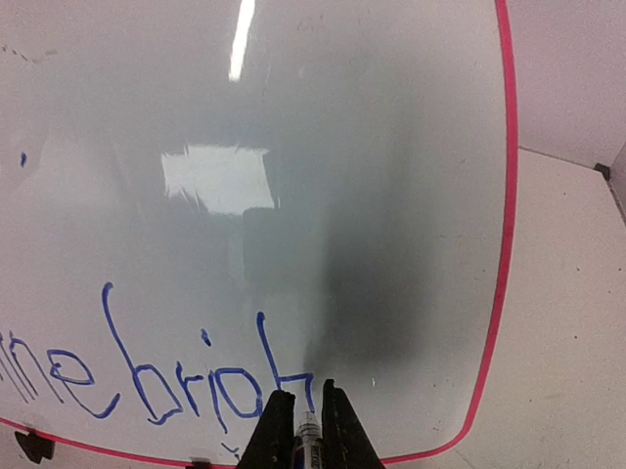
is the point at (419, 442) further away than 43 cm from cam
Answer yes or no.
No
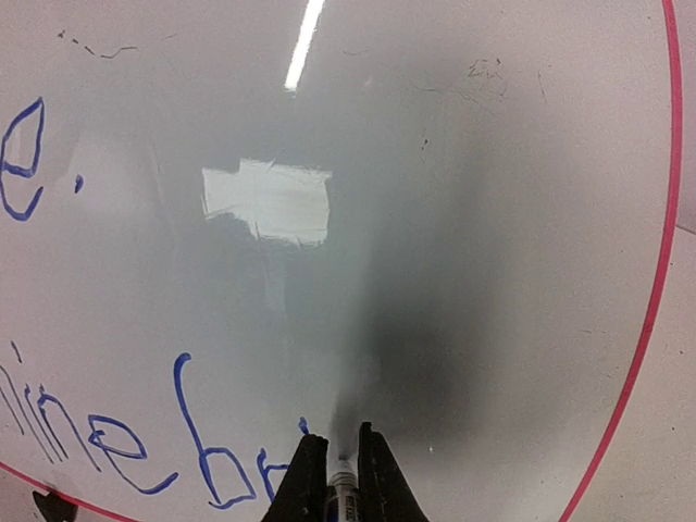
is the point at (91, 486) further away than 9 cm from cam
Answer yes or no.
Yes
